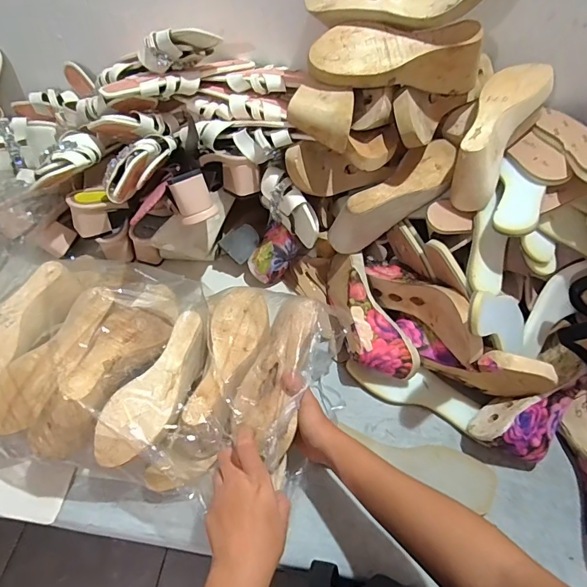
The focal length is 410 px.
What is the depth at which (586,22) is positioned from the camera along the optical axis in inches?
23.06

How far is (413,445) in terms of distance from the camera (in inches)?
23.00

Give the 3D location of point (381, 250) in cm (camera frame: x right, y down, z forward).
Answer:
(15.3, -7.4, 71.7)

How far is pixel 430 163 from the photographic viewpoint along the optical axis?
1.996 feet

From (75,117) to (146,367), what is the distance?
0.499 meters

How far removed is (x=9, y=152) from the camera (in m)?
0.757

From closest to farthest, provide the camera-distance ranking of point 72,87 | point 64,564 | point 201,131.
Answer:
point 201,131
point 72,87
point 64,564

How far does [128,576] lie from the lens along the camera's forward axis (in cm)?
105.8

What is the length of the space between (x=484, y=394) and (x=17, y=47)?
1.009 metres

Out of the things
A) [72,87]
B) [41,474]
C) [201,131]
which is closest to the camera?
[41,474]

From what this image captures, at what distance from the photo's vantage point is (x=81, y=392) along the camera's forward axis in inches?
17.29

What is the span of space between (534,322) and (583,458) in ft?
0.625

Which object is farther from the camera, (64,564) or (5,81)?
(64,564)

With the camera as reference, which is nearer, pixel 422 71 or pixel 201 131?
pixel 422 71

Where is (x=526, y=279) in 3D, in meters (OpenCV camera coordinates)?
(0.353, -0.022, 0.626)

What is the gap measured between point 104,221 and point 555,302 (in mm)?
709

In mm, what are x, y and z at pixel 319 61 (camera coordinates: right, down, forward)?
(33, -294, 524)

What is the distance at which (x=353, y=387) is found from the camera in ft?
2.037

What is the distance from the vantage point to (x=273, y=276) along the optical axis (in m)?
0.690

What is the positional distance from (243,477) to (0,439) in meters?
0.304

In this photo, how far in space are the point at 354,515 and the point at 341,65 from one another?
1.852 ft

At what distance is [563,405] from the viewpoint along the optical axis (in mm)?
562

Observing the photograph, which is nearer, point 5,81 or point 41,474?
point 41,474
